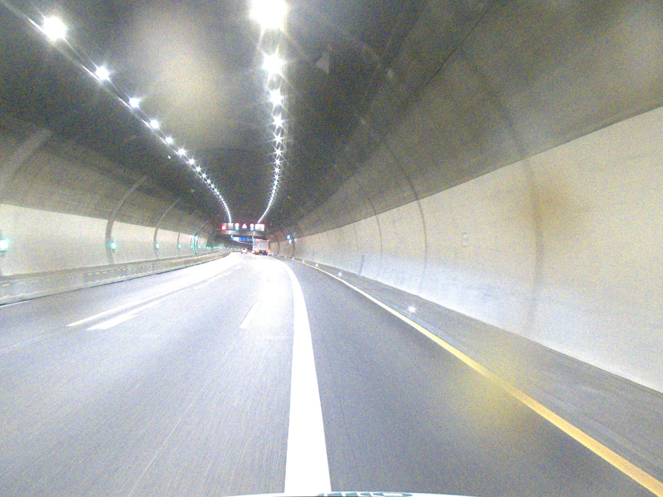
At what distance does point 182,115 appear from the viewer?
3473cm

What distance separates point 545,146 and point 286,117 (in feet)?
66.2

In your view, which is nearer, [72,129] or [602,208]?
[602,208]

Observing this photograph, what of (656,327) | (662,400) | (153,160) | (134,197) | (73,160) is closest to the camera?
(662,400)

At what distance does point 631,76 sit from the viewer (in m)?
7.64

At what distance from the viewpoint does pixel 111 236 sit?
47.8m

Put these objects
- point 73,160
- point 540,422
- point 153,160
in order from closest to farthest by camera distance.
point 540,422 < point 73,160 < point 153,160

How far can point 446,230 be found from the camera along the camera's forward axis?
18.8 meters

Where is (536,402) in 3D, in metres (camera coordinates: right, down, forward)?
(2.13, 1.53, 6.97)

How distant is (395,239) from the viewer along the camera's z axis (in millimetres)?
27720

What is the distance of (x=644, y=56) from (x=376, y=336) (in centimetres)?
655

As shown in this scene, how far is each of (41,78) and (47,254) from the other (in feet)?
44.5

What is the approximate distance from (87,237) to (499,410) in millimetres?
39026

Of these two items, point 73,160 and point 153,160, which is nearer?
point 73,160

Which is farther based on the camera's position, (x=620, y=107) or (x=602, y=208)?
(x=602, y=208)

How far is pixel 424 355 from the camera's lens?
9.92m

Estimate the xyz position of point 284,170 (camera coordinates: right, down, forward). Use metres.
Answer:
(-3.57, -5.62, 50.70)

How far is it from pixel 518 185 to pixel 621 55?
495cm

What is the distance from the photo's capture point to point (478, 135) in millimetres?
13366

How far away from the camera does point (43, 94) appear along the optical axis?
24193 mm

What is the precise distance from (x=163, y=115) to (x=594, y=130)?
91.5 ft

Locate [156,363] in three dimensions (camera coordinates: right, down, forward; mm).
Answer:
(-2286, 1431, 8737)

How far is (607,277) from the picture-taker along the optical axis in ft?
30.1
